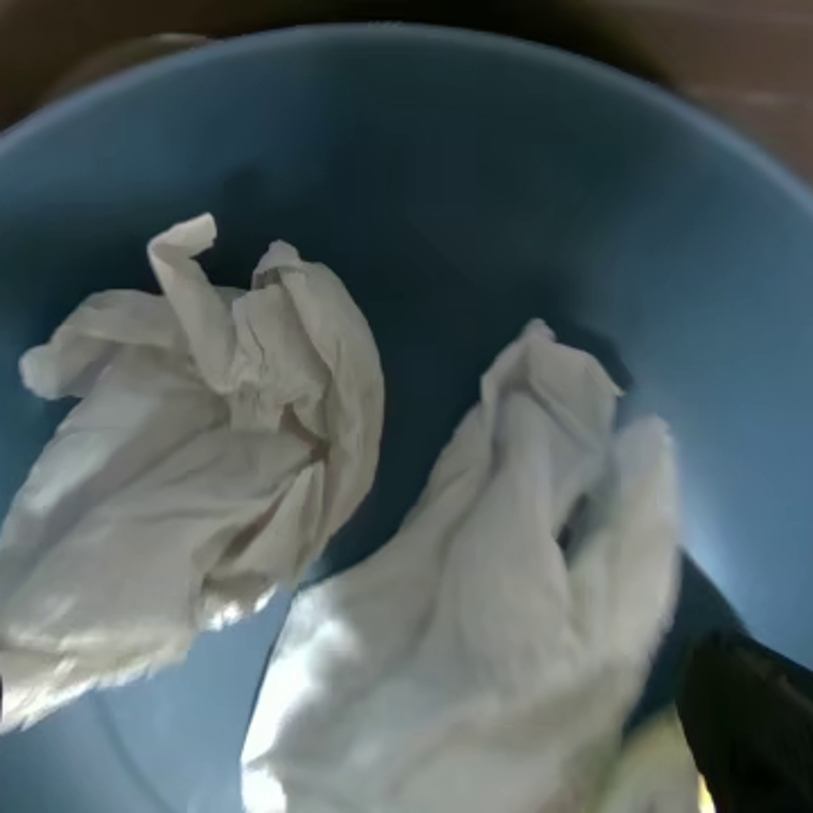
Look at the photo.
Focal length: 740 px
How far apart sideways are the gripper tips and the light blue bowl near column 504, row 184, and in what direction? right 0.030 m
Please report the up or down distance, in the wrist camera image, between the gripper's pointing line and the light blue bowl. up 0.051 m
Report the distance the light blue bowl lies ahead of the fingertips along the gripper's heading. 0.062 m
